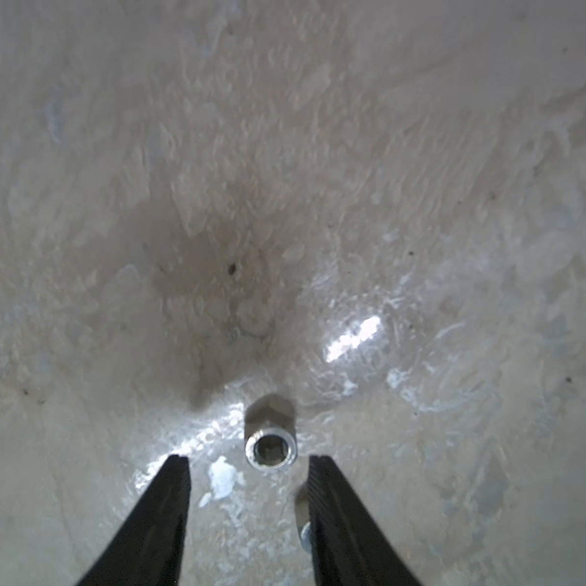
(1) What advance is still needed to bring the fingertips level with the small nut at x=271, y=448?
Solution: 1.5 centimeters.
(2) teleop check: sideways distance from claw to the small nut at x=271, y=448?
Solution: 0.7 centimeters right.
